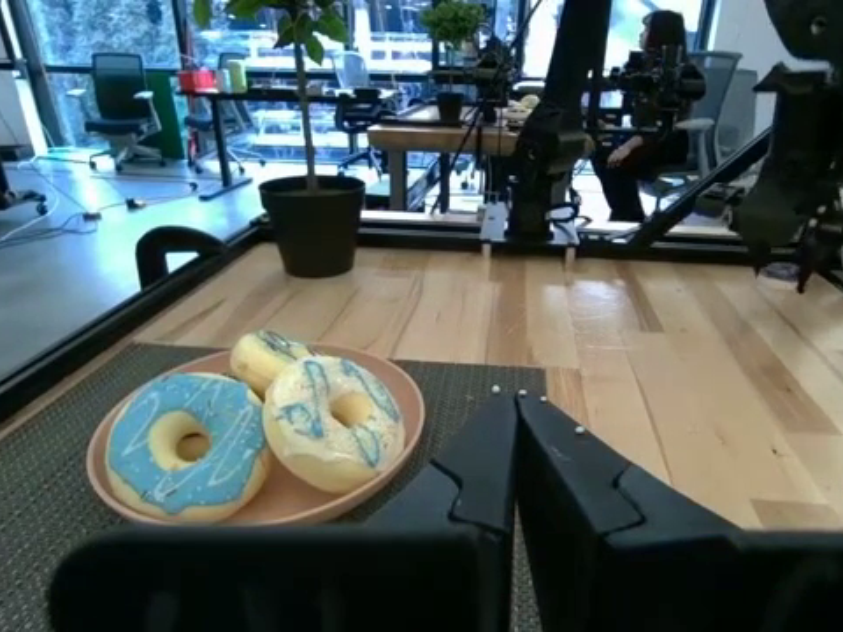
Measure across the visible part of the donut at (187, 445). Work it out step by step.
True size ≈ 7.7 cm
Edge pixels: (108, 448), (264, 448)
Size in pixels = 264 − 108 = 156 px
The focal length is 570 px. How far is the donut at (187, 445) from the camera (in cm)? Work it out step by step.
Distance from the camera = focal length × true size ÷ size in pixels = 570 × 7.7 ÷ 156 = 28.1 cm
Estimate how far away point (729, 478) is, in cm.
34.8
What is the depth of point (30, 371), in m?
0.41
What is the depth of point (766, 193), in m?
0.52
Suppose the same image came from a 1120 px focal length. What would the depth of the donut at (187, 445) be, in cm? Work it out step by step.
Distance from the camera = focal length × true size ÷ size in pixels = 1120 × 7.7 ÷ 156 = 55.3 cm
